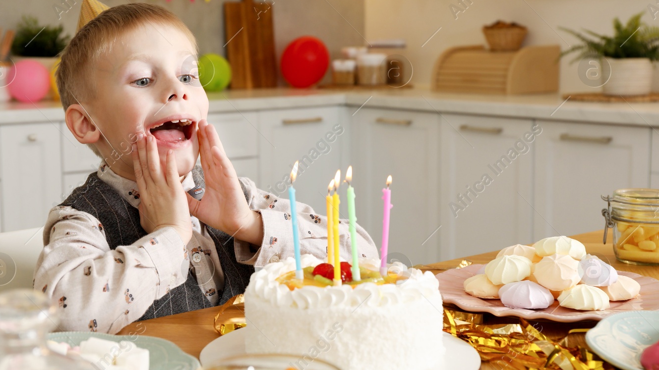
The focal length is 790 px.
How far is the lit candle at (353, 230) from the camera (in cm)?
70.5
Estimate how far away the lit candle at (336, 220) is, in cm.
72.5
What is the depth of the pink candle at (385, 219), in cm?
72.7
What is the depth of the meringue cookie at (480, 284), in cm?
90.7
